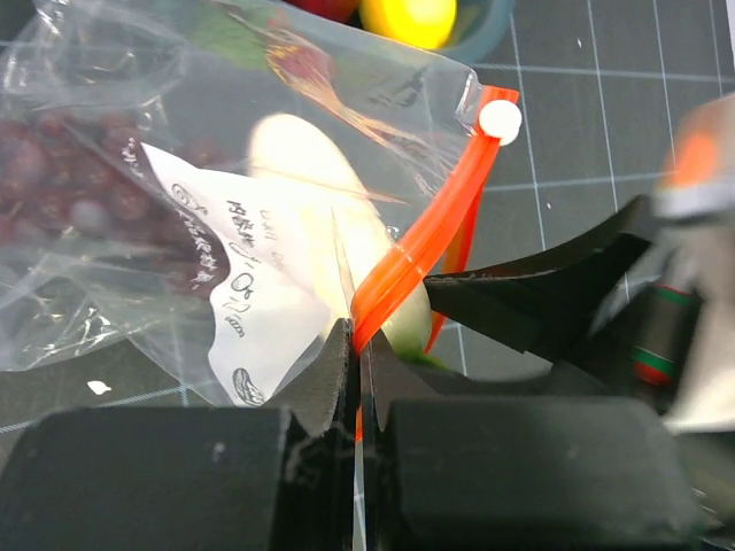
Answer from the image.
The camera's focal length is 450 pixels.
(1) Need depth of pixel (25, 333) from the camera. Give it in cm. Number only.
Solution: 25.3
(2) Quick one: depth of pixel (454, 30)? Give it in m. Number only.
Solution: 0.314
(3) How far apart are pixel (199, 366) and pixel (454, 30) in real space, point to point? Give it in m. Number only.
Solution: 0.285
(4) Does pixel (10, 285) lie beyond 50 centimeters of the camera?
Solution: No.
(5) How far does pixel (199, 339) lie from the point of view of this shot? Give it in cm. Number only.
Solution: 27.9
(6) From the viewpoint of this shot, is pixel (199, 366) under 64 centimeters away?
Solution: Yes.
